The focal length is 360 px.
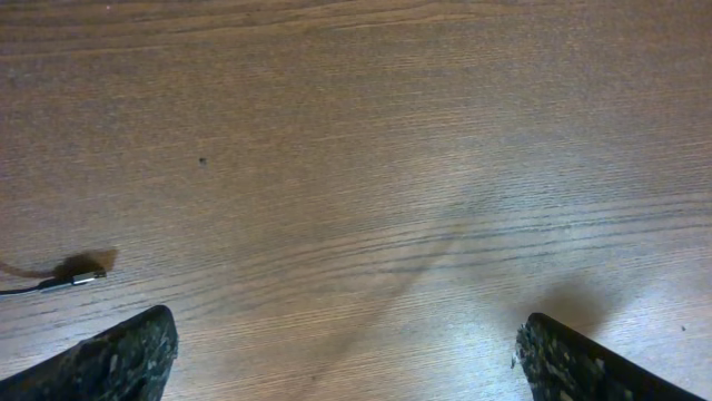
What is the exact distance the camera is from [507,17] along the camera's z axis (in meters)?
0.22

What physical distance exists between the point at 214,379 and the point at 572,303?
10.96 inches

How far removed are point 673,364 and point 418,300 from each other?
25.2 cm

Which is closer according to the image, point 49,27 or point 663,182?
point 49,27

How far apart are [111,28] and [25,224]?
127mm

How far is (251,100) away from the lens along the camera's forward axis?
21.2 centimetres

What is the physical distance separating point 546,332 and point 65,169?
0.25 meters

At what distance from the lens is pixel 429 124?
0.754 feet

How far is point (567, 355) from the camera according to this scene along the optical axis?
0.08m

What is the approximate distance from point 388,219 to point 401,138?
54 millimetres

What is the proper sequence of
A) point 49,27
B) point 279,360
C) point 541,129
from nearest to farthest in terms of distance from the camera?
point 49,27 → point 541,129 → point 279,360

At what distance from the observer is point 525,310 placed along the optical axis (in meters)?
0.28

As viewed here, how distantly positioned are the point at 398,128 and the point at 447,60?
50 mm

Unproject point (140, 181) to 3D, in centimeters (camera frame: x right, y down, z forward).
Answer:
(-13.0, -1.2, 21.6)

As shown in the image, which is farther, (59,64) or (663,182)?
(663,182)

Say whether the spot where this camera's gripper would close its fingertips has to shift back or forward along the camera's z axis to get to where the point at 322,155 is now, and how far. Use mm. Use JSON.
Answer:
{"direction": "forward", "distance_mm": 131}

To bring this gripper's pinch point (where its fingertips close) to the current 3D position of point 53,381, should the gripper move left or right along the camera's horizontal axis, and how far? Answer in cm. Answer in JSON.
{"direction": "left", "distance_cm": 4.8}

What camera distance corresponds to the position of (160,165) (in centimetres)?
21.5

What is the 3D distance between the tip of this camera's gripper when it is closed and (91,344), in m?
0.06

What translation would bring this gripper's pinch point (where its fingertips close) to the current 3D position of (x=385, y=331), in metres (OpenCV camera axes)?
(0.022, 0.062, 0.172)

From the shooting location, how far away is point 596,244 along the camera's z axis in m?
0.27

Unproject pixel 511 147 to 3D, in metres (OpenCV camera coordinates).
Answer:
(0.103, -0.036, 0.241)

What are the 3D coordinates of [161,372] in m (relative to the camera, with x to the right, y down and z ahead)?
(-0.048, 0.042, 0.088)

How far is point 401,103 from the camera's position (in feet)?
0.73

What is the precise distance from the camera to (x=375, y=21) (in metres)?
0.21

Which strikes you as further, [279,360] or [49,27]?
[279,360]

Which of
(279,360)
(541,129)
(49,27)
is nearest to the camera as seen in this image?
(49,27)
